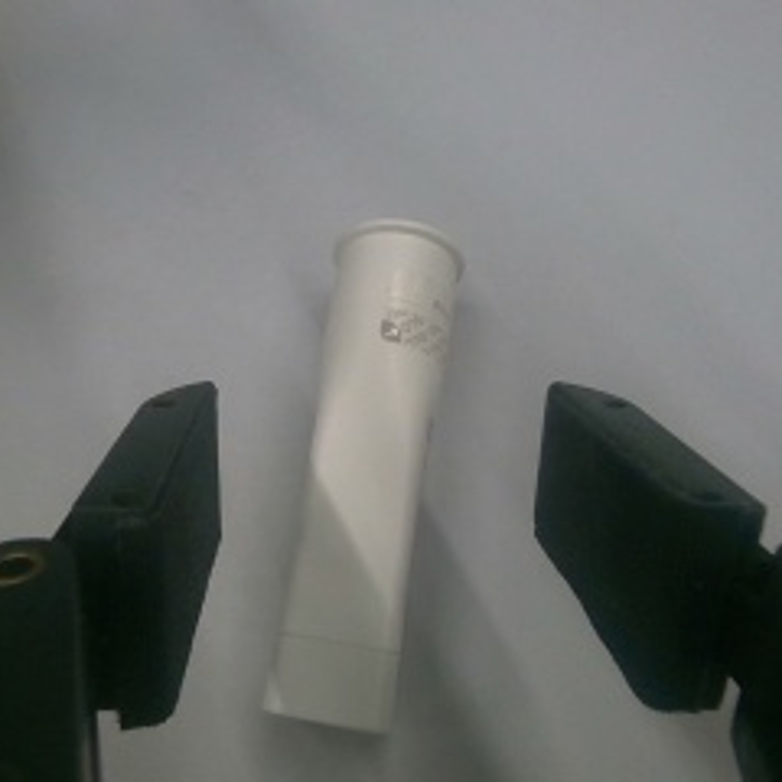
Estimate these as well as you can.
the white cylinder how wide
2 centimetres

How far away from the viewer does the white cylinder sit?
11 centimetres

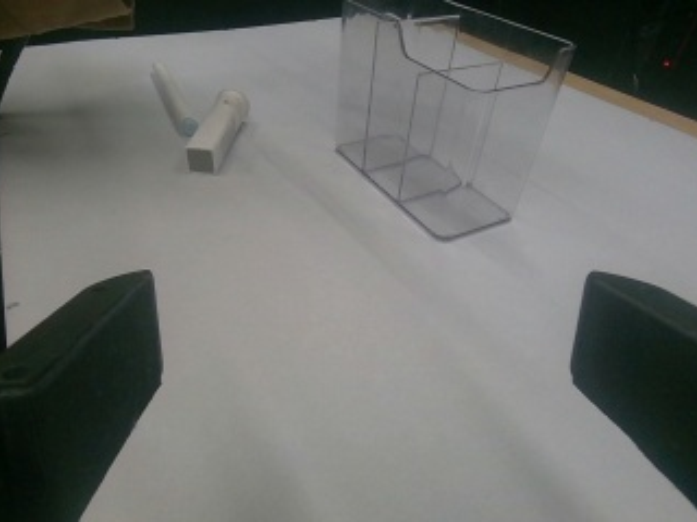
the short white tube at x=212, y=142 how wide
2 centimetres

How far away from the viewer does the short white tube at x=212, y=142 sit?
31 centimetres

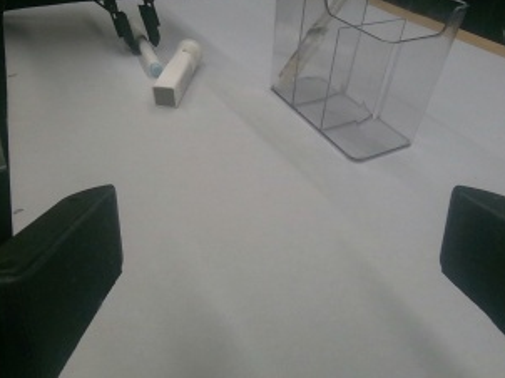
the short white marker at x=174, y=79 how wide
2 centimetres

How far away from the viewer does the short white marker at x=174, y=79 sit?
31 centimetres

